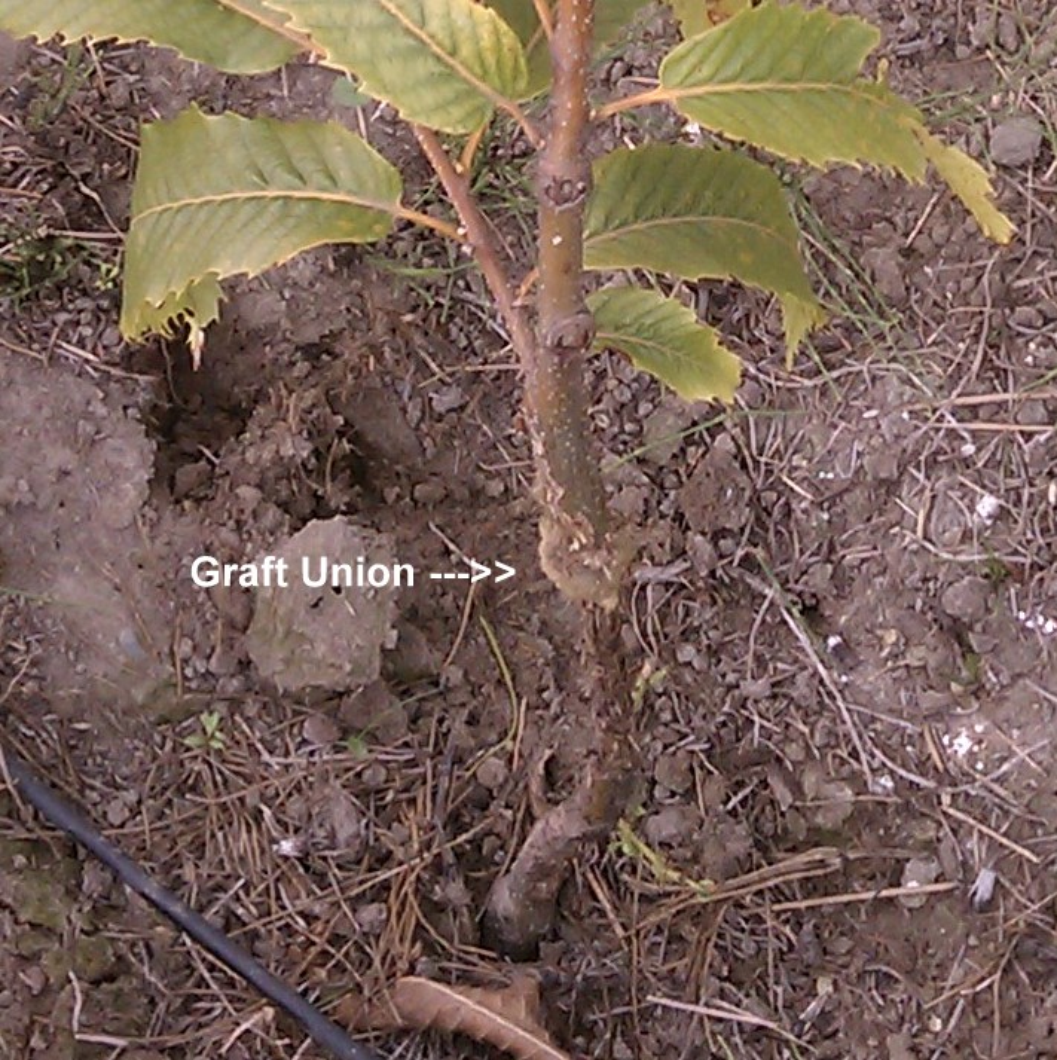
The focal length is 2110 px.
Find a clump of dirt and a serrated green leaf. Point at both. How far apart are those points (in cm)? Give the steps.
Clump of dirt: at (324, 608), depth ~ 104.9 cm
Serrated green leaf: at (240, 208), depth ~ 80.4 cm
Gap across the image ~ 16.2 cm
Depth gap = 104.9 - 80.4 = 24.5 cm
Distance = sqrt(gap across the image**2 + depth gap**2) = sqrt(16.2**2 + 24.5**2) = 29.4 cm
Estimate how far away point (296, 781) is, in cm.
106.0
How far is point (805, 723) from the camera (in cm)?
107.8
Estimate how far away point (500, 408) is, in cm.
116.2
